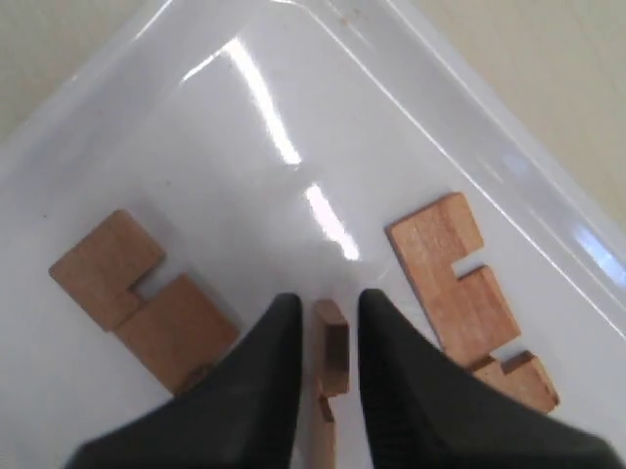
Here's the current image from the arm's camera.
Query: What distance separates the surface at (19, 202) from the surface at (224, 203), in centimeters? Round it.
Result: ~6 cm
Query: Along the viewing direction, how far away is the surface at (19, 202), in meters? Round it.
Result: ~0.14 m
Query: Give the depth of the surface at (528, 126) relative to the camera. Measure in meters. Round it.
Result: ~0.15 m
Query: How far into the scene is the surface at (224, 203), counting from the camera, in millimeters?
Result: ~144 mm
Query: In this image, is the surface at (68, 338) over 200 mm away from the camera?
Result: no
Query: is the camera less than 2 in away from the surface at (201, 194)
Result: no
